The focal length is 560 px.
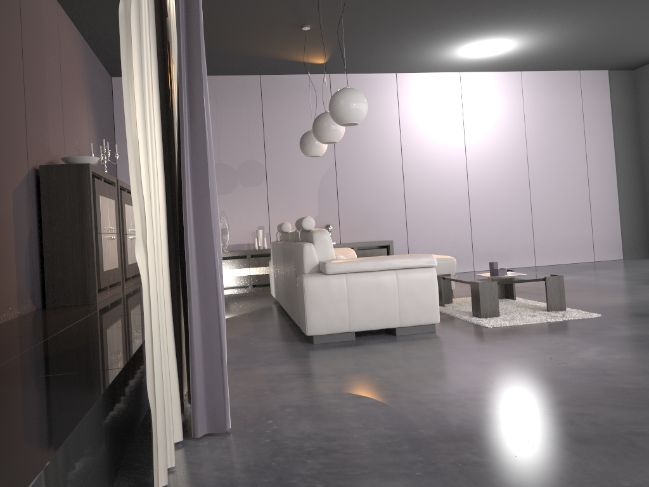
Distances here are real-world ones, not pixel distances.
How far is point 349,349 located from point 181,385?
143 cm

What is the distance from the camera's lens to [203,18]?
18.9 feet

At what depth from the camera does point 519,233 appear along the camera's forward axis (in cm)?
852

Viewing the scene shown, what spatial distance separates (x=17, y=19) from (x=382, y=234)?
538 cm

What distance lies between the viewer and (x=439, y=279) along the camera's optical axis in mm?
4963

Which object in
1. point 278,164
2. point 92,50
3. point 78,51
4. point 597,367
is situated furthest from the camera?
point 278,164

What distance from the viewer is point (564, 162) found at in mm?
8696

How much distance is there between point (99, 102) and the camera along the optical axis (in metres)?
6.74

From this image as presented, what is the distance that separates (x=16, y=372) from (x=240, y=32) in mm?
4950

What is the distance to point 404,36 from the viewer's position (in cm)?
670

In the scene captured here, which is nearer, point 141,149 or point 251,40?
point 141,149

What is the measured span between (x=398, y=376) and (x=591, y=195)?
7177 mm

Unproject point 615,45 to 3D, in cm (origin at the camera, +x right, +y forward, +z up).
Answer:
(395, 763, 231)

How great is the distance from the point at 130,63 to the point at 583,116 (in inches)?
338

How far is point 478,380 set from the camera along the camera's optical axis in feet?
8.57

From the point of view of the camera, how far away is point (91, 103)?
20.6ft

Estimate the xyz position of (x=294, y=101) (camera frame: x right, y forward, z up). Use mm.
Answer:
(-429, 7996, 1632)

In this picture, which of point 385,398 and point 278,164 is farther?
point 278,164

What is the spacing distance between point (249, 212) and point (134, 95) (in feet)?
20.3

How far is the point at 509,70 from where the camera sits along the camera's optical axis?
28.0 ft

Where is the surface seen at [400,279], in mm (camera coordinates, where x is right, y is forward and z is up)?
(510, 3781, -432)

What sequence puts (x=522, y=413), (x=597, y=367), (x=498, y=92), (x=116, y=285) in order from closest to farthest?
(x=522, y=413)
(x=597, y=367)
(x=116, y=285)
(x=498, y=92)

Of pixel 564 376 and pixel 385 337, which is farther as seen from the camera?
pixel 385 337
